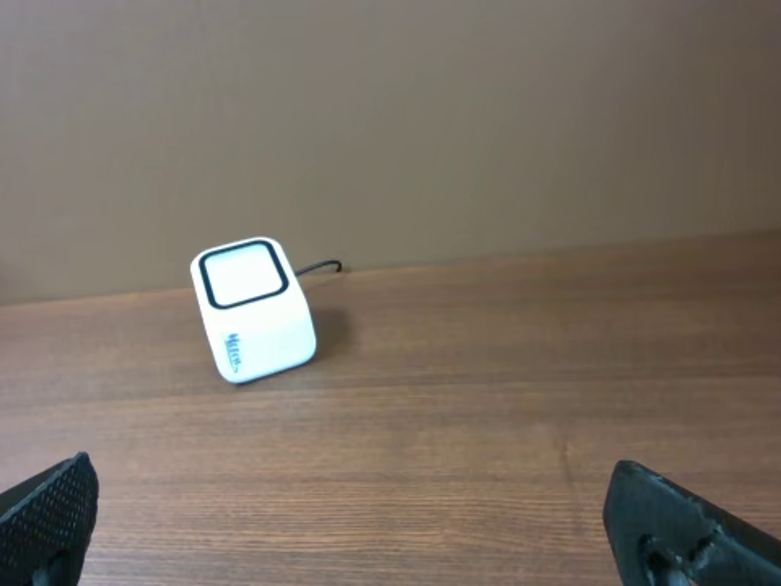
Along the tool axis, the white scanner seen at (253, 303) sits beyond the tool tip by 34 centimetres.
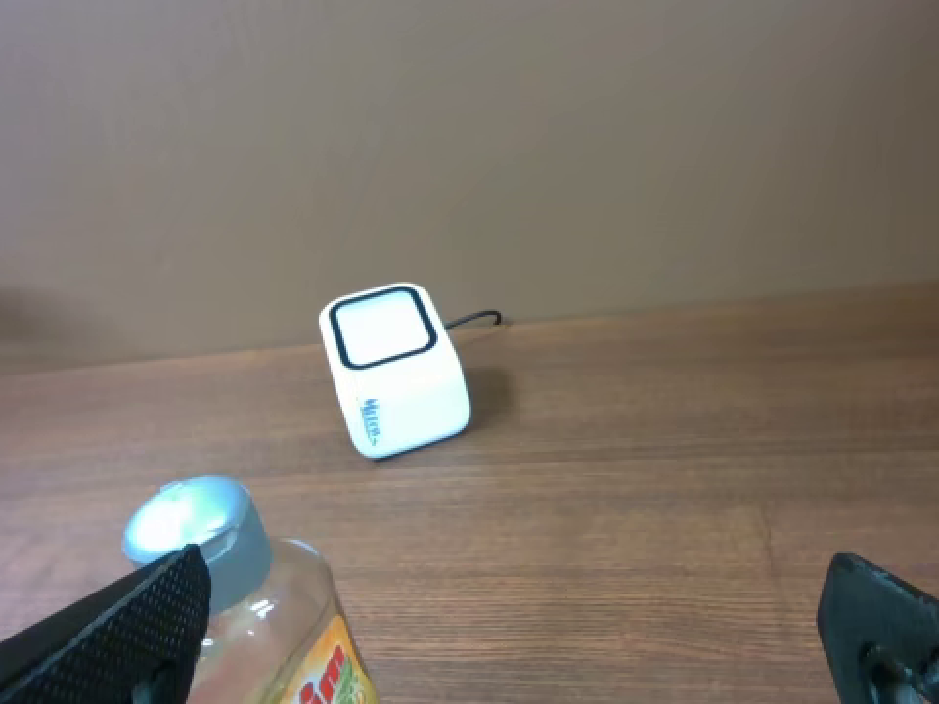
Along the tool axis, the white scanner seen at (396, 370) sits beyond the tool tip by 33 centimetres.
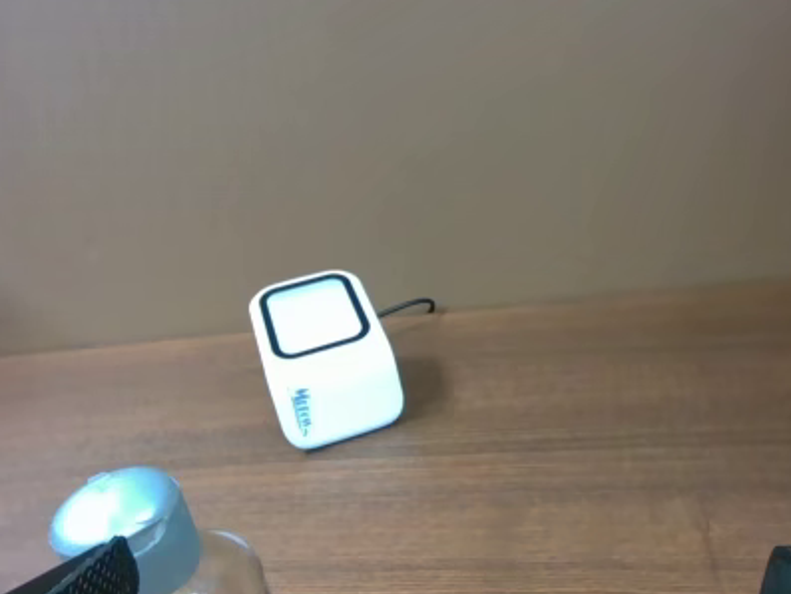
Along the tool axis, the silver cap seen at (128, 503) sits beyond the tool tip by 6 centimetres.
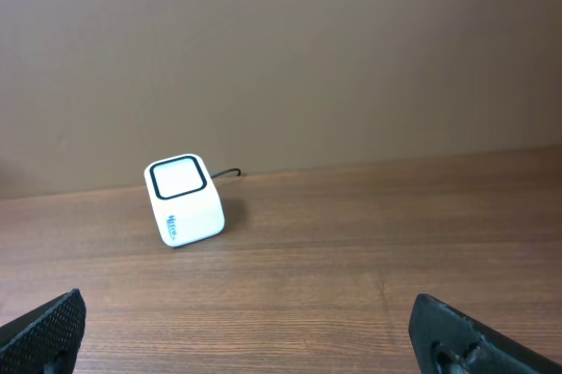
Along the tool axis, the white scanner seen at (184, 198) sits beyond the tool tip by 33 centimetres.
